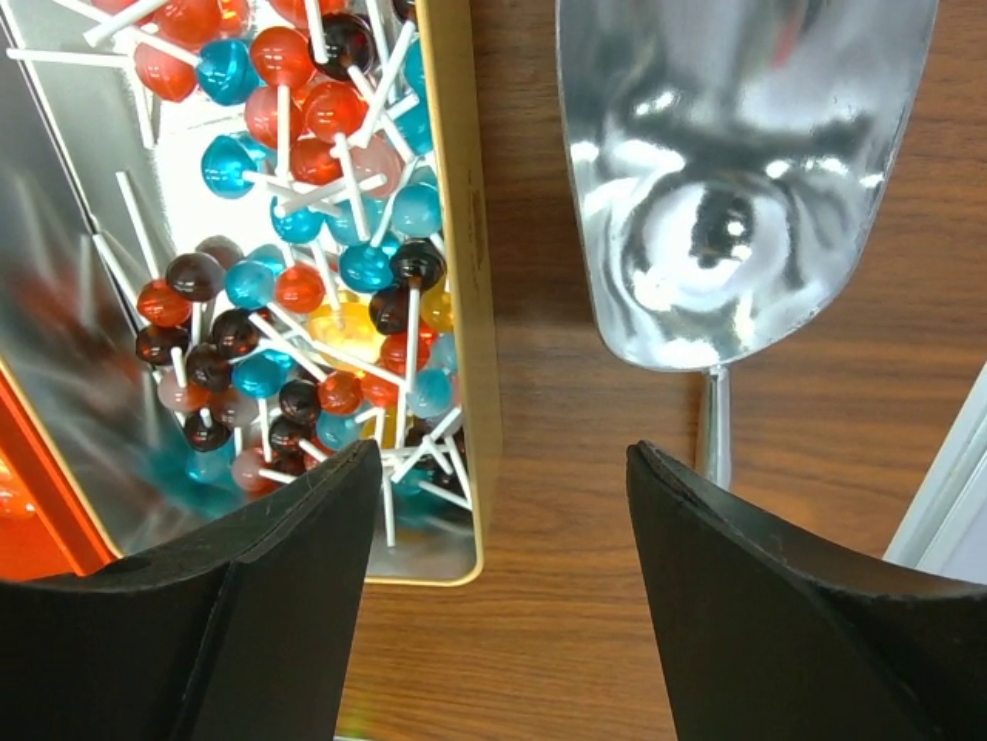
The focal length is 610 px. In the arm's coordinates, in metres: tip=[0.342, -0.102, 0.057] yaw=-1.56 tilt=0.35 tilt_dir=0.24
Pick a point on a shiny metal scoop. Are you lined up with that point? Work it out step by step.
Shiny metal scoop: at (734, 127)
Going straight down, the gripper lands at: (514, 360)
Error right in the picture ~ 0.047 m
Error up in the picture ~ 0.073 m
Picture right, in the arm's axes = (cos(yaw), sin(yaw)) = (cos(-1.56), sin(-1.56)) = (0.011, -1.000)
Picture up, in the arm's axes = (-sin(yaw), cos(yaw)) = (1.000, 0.011)
Move = error right * picture right + error up * picture up = 0.047 * (0.011, -1.000) + 0.073 * (1.000, 0.011) = (0.074, -0.046) m
Goal = tip + move = (0.342, -0.102) + (0.074, -0.046) = (0.416, -0.148) m
Length of the move = sqrt(0.074**2 + (-0.046)**2) = 0.087 m
Lined up (within 0.02 m)? 0.087 >= 0.02, so no
